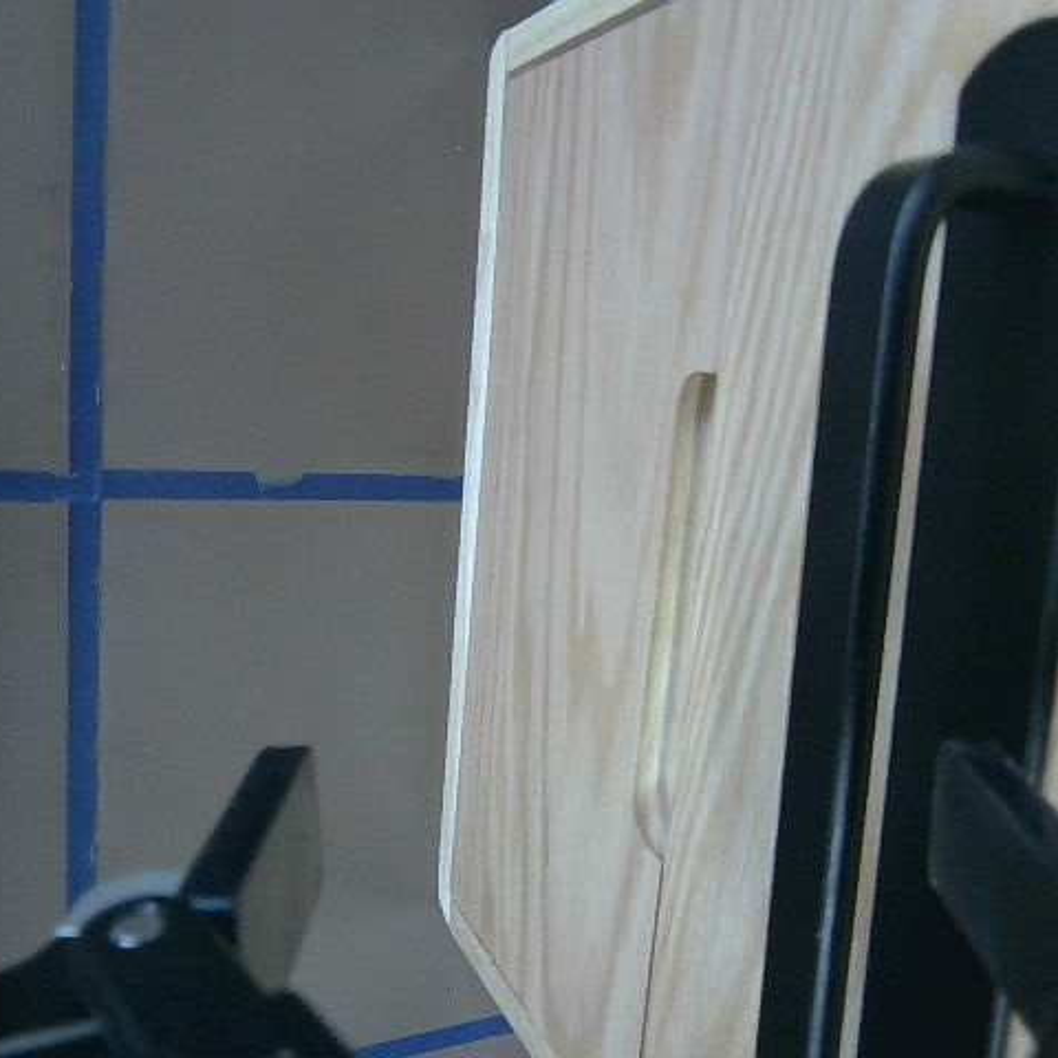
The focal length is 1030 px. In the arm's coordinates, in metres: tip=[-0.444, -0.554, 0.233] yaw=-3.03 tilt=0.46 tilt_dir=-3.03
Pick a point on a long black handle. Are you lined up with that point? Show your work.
Long black handle: pixel (854, 660)
Going straight down, the gripper lands at: (300, 517)
Gap right in the picture ≈ 0.027 m
Gap up in the picture ≈ 0.020 m, after correcting for the viewing angle (in raw pixels, the point is below the landing spot)
Picture right, in the arm's axes = (cos(yaw), sin(yaw)) = (cos(-3.03), sin(-3.03)) = (-0.994, -0.111)
Picture up, in the arm's axes = (-sin(yaw), cos(yaw)) = (0.111, -0.994)
Move = gap right * picture right + gap up * picture up = 0.027 * (-0.994, -0.111) + 0.020 * (0.111, -0.994) = (-0.025, -0.023) m
Goal = tip + move = (-0.444, -0.554) + (-0.025, -0.023) = (-0.469, -0.577) m
Length of the move = sqrt((-0.025)^2 + (-0.023)^2) = 0.034 m
Lined up (within 0.02 m)? 0.034 >= 0.02, so no
